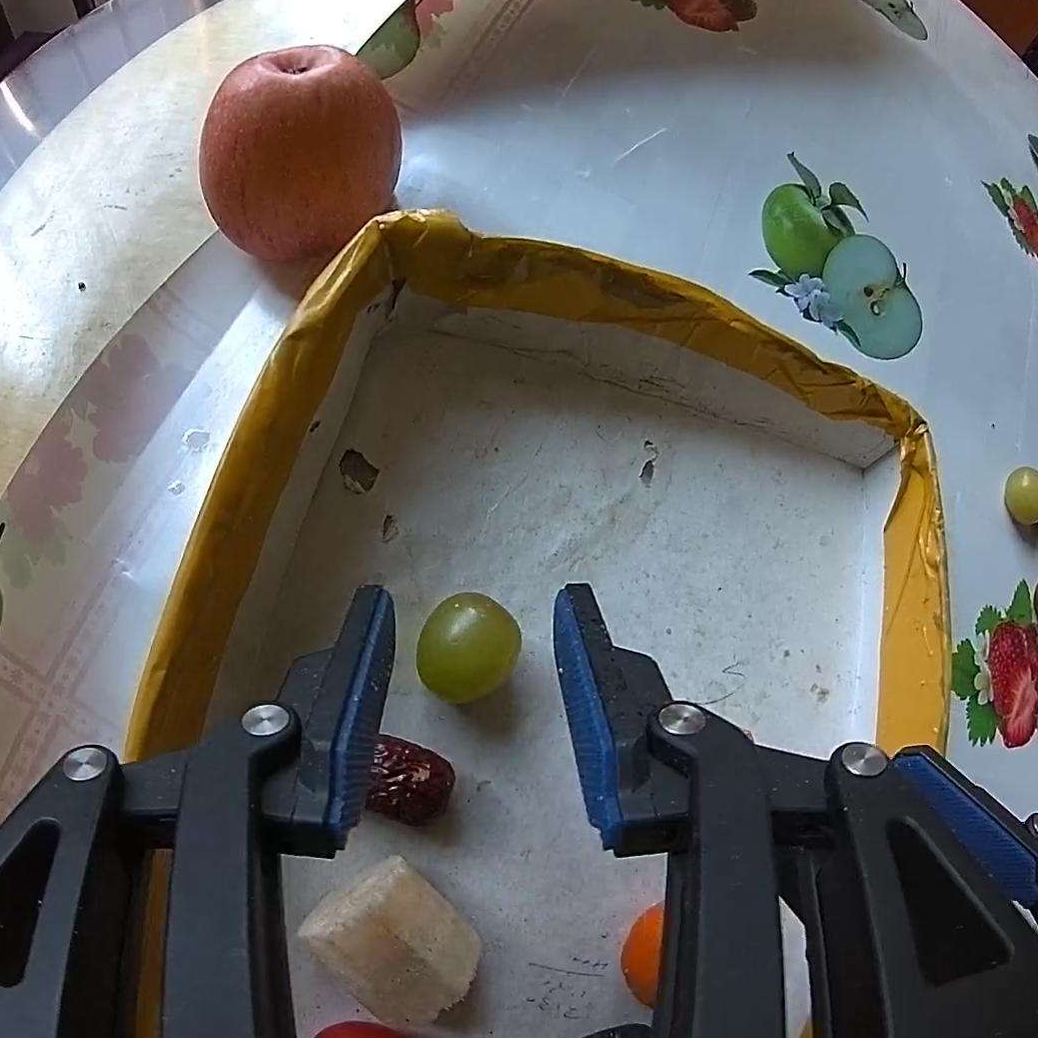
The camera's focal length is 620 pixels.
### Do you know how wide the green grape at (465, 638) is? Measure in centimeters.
2.4

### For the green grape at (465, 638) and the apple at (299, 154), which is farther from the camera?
apple

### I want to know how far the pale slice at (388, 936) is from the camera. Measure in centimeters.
9.9

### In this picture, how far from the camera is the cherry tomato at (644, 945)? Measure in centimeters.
11.1

